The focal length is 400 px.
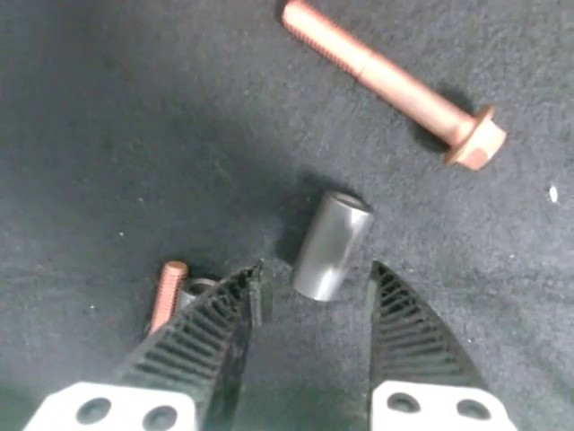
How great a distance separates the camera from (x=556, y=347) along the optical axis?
0.136 meters

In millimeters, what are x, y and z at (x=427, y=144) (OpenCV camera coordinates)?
(40, -22, 126)

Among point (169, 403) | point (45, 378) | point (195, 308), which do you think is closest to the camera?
point (169, 403)

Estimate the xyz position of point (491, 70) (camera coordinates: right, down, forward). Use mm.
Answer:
(56, -42, 117)

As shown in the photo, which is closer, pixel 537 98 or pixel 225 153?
pixel 537 98

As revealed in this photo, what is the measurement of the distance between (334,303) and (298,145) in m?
0.058

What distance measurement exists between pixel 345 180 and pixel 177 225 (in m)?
0.064

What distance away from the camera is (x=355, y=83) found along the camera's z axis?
125mm

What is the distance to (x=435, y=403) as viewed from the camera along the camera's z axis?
76mm

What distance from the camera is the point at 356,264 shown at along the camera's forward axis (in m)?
0.142

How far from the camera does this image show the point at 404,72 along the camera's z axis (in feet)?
0.391

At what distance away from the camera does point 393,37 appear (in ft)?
0.391

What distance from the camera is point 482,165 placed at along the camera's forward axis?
0.117 m

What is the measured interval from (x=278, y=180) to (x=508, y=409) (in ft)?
0.380

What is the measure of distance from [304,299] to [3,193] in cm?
12.4

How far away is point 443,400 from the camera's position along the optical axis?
76 millimetres

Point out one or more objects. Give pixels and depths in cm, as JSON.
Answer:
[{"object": "loose copper bolt", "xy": [395, 85], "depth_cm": 11.7}, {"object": "grey sleeve", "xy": [332, 244], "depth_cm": 13.5}]
